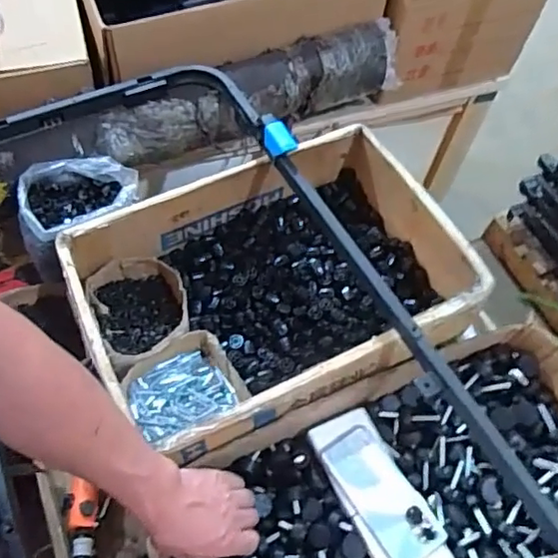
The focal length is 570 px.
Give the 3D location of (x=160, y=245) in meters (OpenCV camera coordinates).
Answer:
(-0.187, -0.054, 0.891)

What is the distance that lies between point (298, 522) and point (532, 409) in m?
0.357

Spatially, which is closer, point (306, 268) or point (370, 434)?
point (370, 434)

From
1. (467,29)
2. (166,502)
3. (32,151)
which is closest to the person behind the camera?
(166,502)

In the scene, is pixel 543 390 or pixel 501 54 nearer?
pixel 543 390

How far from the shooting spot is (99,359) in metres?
0.689

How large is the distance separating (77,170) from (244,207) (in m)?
0.271

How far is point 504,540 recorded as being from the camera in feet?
2.429

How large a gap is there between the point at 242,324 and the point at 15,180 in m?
0.414

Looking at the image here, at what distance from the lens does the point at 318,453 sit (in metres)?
0.750

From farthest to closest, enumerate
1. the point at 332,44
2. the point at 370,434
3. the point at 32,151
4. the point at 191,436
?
the point at 332,44 → the point at 32,151 → the point at 370,434 → the point at 191,436

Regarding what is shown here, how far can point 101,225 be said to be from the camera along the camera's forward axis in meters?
0.795

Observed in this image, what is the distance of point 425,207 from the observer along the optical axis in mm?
849

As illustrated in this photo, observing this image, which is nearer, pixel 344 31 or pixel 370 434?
pixel 370 434

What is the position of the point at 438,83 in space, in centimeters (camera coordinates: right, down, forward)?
(33.7, -41.6, 121.8)

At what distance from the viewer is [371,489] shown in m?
0.748

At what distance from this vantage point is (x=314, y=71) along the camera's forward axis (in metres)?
0.993

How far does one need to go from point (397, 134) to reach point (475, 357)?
2.304 feet

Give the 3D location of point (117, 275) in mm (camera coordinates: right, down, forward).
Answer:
(-251, -6, 877)

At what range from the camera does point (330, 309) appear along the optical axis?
0.874 meters

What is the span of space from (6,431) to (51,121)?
55.2 centimetres

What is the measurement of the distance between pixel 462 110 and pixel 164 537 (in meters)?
1.128

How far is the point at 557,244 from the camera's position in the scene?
5.675 feet
